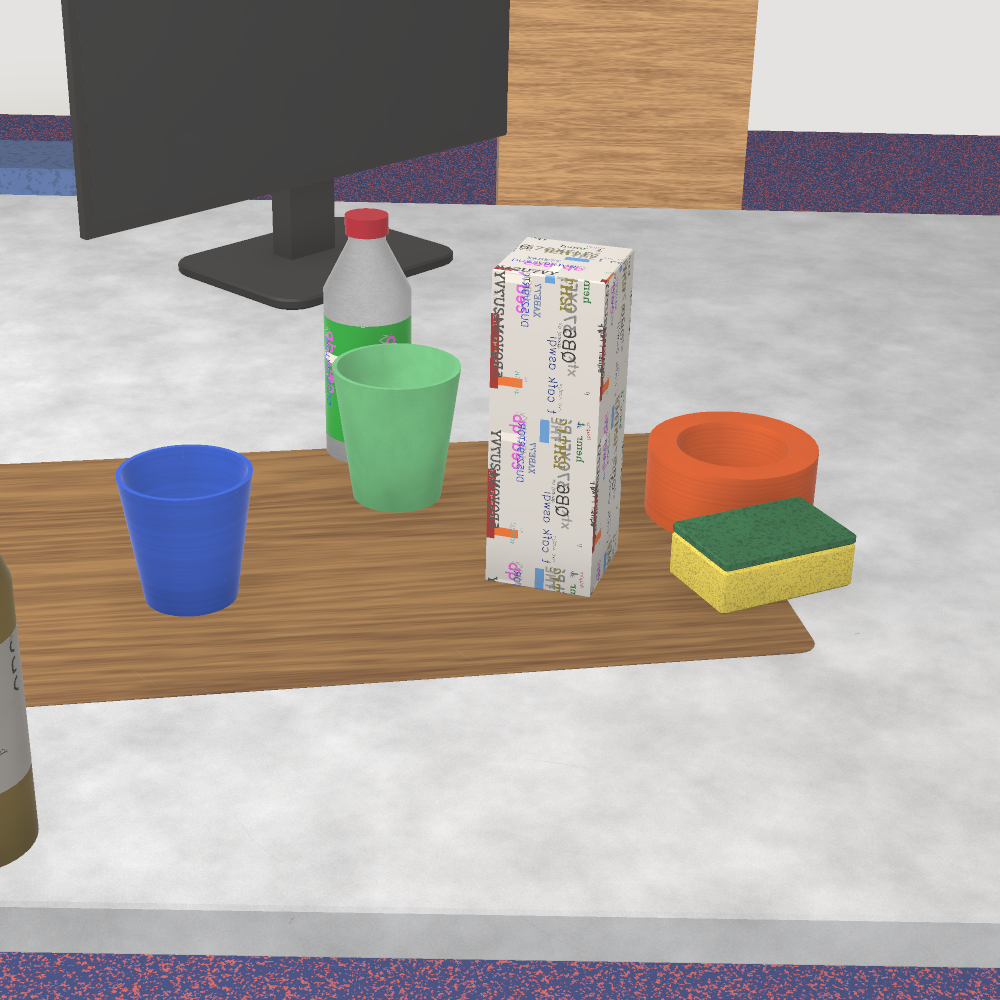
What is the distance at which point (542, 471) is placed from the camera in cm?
106.4

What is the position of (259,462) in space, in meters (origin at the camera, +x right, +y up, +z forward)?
(-0.170, 0.027, 1.260)

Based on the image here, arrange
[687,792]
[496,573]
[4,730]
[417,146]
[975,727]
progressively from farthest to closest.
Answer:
[417,146]
[496,573]
[975,727]
[687,792]
[4,730]

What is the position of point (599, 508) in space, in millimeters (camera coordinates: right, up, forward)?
(60, -5, 1077)

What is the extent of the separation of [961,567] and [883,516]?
0.081 meters

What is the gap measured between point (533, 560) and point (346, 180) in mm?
3957

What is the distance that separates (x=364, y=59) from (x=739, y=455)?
614mm

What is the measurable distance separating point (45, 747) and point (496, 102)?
3.364 ft

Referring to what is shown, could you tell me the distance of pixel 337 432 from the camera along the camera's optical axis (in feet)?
4.128

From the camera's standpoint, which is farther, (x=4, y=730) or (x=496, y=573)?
(x=496, y=573)

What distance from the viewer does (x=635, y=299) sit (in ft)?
5.247

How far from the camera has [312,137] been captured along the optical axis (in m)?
1.607

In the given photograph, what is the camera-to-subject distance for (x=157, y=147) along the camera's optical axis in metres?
1.480

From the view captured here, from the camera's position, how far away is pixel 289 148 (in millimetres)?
1590

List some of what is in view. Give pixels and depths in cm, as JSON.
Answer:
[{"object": "box", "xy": [557, 413], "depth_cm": 104.5}]

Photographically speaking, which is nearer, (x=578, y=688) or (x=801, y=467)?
(x=578, y=688)

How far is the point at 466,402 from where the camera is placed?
1370mm

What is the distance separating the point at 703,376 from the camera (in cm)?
143.1
